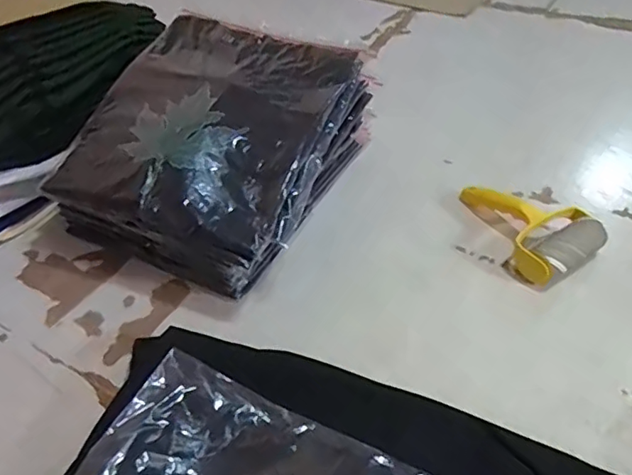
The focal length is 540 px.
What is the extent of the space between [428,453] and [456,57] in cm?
88.4

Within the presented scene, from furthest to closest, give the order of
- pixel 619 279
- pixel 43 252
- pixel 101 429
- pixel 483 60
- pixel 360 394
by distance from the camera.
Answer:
1. pixel 483 60
2. pixel 43 252
3. pixel 619 279
4. pixel 360 394
5. pixel 101 429

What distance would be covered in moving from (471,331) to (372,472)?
19.6 cm

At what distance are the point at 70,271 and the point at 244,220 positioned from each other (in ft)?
0.838

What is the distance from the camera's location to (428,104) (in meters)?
1.099

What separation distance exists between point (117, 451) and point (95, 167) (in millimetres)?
317

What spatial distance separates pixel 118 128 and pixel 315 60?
288 millimetres

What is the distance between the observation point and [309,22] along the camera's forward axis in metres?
1.200

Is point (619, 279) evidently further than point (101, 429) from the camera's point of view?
Yes

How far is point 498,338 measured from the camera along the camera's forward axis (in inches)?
22.40

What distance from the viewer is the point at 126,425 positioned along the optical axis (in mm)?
471

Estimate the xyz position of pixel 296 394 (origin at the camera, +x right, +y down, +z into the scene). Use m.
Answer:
(-0.020, 0.157, 0.543)

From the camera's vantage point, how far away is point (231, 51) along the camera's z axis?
74.5 cm

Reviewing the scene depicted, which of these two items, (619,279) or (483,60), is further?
(483,60)

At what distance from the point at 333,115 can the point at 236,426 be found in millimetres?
391

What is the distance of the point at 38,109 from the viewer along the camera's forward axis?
0.696m

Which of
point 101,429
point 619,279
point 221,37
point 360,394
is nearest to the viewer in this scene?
point 101,429

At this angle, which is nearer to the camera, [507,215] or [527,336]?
[527,336]

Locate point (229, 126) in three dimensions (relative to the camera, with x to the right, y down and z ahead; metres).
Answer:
(-0.104, -0.132, 0.637)

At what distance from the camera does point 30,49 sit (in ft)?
2.341

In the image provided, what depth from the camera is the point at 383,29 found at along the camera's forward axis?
121.4cm

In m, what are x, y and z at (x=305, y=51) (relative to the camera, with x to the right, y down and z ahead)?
(-0.015, -0.267, 0.771)

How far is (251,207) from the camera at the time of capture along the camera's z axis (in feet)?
1.928
